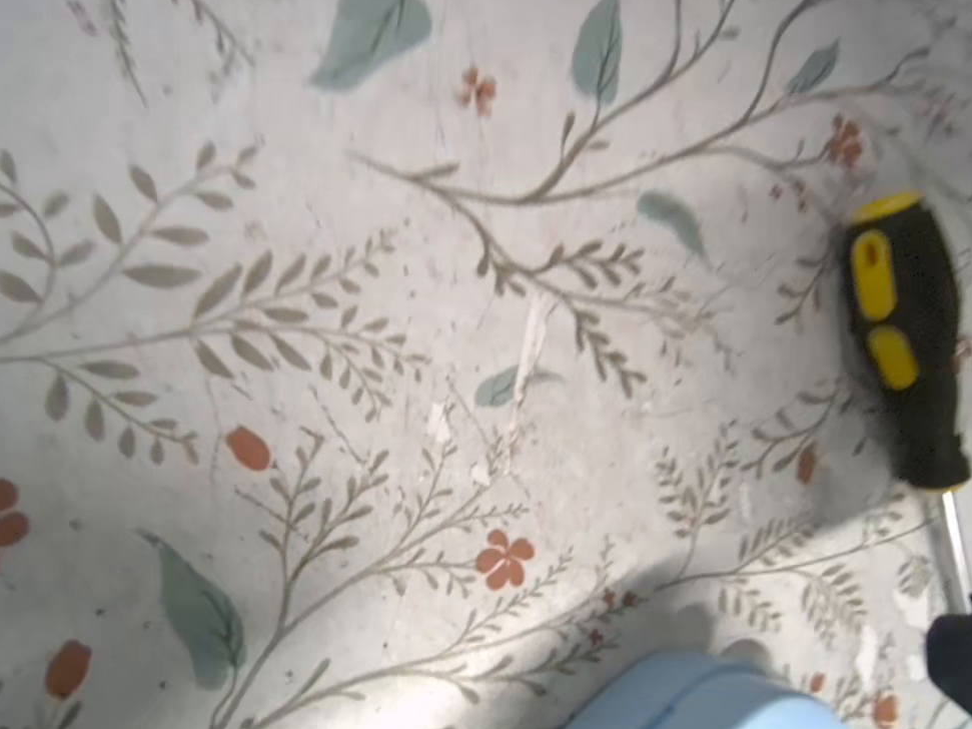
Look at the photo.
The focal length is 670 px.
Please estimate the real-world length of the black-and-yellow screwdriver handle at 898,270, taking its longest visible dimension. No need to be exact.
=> 8cm
